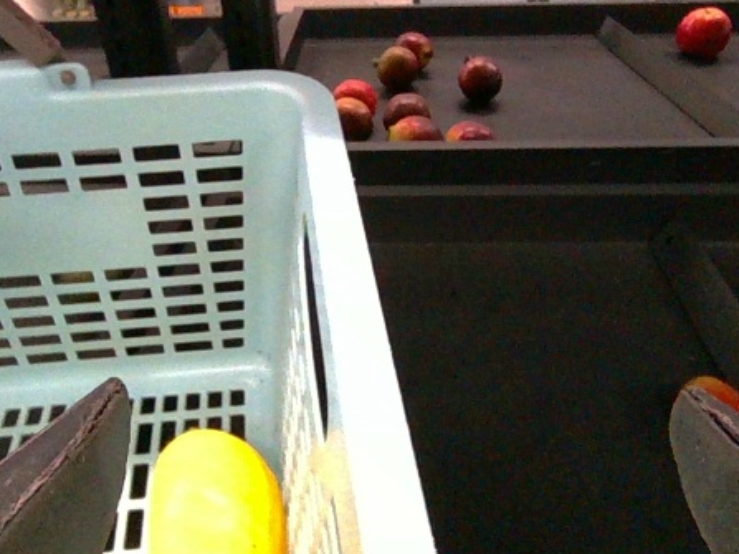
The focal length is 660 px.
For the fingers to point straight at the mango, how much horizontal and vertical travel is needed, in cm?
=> 5.9 cm to the left, then 15.9 cm down
